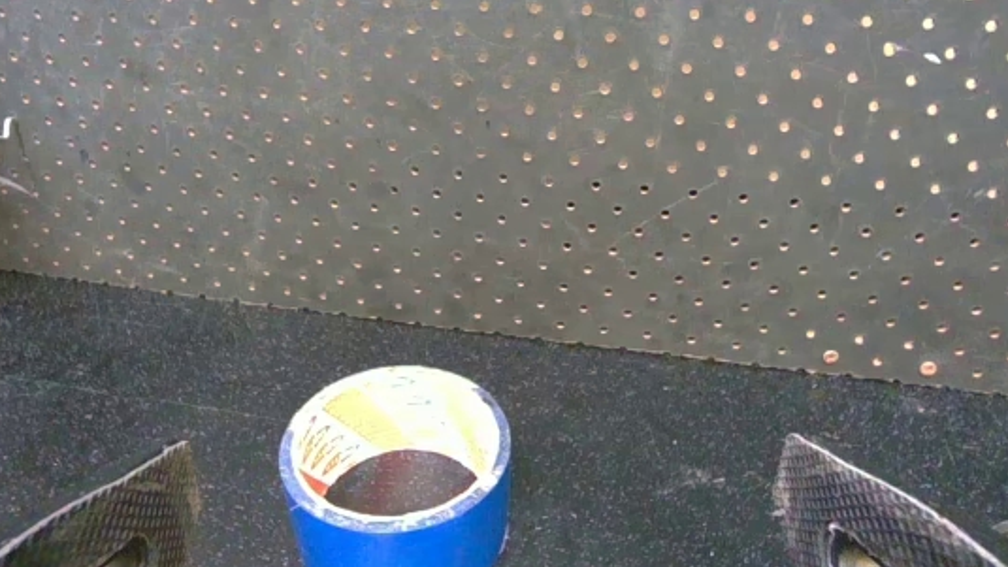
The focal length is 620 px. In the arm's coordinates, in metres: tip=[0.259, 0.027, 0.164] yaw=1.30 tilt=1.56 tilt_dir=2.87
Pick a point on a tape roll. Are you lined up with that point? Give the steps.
Tape roll: at (398, 477)
Where the gripper would land if it went straight down: below the picture
Error right in the picture ≈ -0.043 m
Error up in the picture ≈ 0.134 m
Picture right, in the arm's axes = (cos(yaw), sin(yaw)) = (cos(1.30), sin(1.30)) = (0.267, 0.964)
Picture up, in the arm's axes = (-sin(yaw), cos(yaw)) = (-0.964, 0.267)
Move = error right * picture right + error up * picture up = -0.043 * (0.267, 0.964) + 0.134 * (-0.964, 0.267) = (-0.141, -0.006) m
Goal = tip + move = (0.259, 0.027) + (-0.141, -0.006) = (0.118, 0.021) m
Distance to move = sqrt((-0.141)^2 + (-0.006)^2) = 0.141 m
Lined up (within 0.02 m)? 0.141 >= 0.02, so no
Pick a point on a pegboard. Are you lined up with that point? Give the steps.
Pegboard: at (645, 138)
Where the gripper would land if it went straight down: below the picture
Error right in the picture ≈ 0.078 m
Error up in the picture ≈ 0.242 m
Picture right, in the arm's axes = (cos(yaw), sin(yaw)) = (cos(1.30), sin(1.30)) = (0.267, 0.964)
Picture up, in the arm's axes = (-sin(yaw), cos(yaw)) = (-0.964, 0.267)
Move = error right * picture right + error up * picture up = 0.078 * (0.267, 0.964) + 0.242 * (-0.964, 0.267) = (-0.212, 0.140) m
Goal = tip + move = (0.259, 0.027) + (-0.212, 0.140) = (0.047, 0.167) m
Distance to move = sqrt((-0.212)^2 + 0.140^2) = 0.254 m
Lined up (within 0.02 m)? 0.254 >= 0.02, so no
